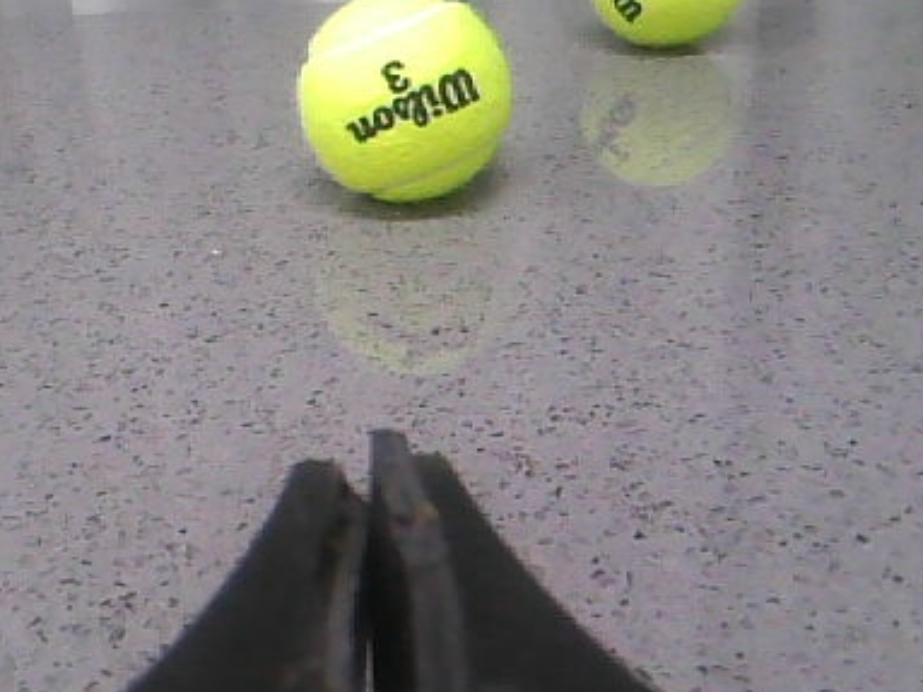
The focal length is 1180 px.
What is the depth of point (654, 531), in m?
0.227
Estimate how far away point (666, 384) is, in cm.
27.2
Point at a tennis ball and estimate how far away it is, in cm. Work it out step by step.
Pixel: (408, 92)
Edges: (297, 94), (512, 94)
Span in the image = 512 − 297 = 215 px
Real span ≈ 6.3 cm
Distance = focal length × real span ÷ span in the image = 1180 × 6.3 ÷ 215 = 34.6 cm
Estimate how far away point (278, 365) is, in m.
0.289
